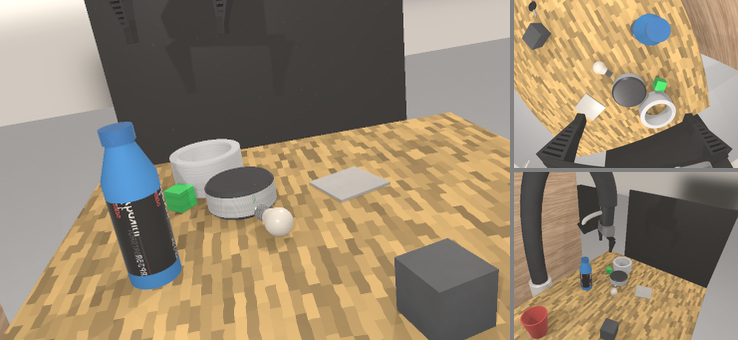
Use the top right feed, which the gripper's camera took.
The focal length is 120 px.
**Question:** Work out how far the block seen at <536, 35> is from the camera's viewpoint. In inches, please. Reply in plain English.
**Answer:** The block seen at <536, 35> appears at a camera distance of 8.5 in.

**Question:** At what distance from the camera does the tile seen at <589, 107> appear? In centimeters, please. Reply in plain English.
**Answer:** Along the camera's viewing axis, the tile seen at <589, 107> is 34.9 cm out.

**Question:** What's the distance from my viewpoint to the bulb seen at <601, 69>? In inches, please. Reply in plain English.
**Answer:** From the lens, the bulb seen at <601, 69> is about 10.9 in away.

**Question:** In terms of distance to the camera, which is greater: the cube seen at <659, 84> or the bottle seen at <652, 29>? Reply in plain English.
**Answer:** Between the cube seen at <659, 84> and the bottle seen at <652, 29>, the one lying at greater depth is the cube.

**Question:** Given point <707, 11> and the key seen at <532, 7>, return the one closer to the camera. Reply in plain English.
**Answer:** Between the key seen at <532, 7> and point <707, 11>, the nearer to the camera turns out to be the key seen at <532, 7>.

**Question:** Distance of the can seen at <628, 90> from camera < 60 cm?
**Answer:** Yes.

